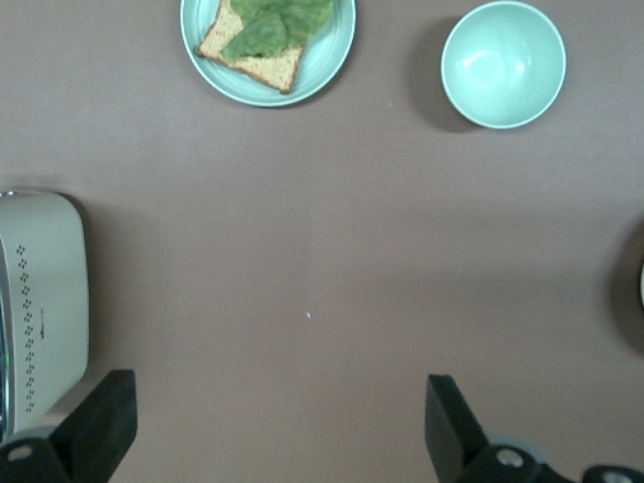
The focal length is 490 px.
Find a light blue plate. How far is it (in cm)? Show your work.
Location: (329, 47)
Opposite edges: (181, 15), (355, 15)
Size in the image = 355 - 181 = 174 px
Physical size: about 19.8 cm
Depth = focal length * physical size / size in the image = 490 * 19.8 / 174 = 55.8 cm
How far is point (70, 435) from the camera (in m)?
0.116
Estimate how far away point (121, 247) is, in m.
0.607
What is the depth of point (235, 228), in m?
0.603
